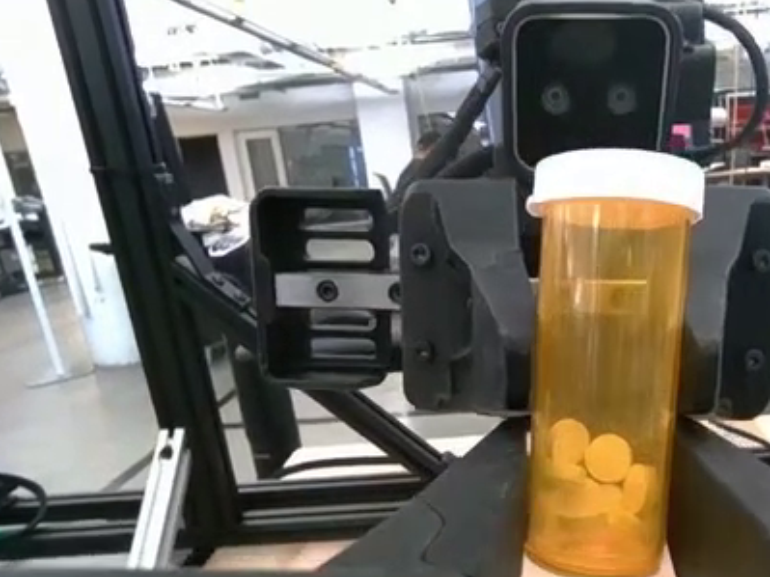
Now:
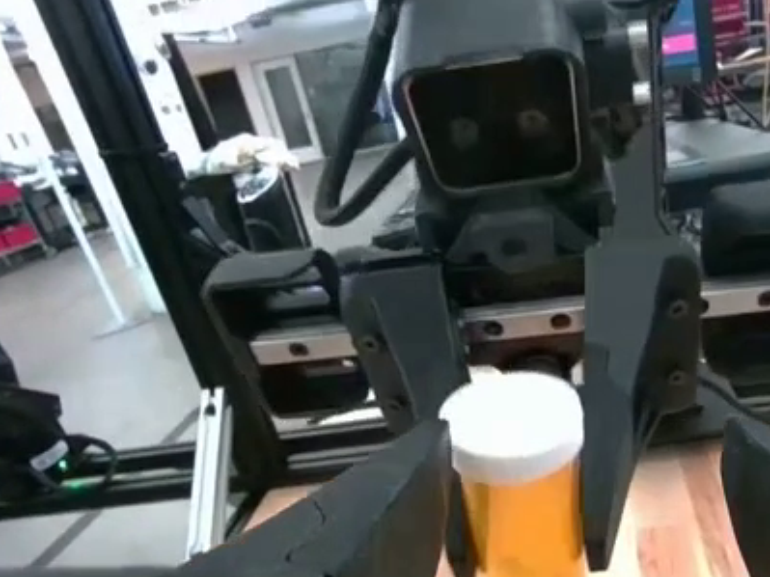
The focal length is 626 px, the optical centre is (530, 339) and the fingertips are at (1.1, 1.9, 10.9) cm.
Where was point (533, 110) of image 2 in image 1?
[624, 87]
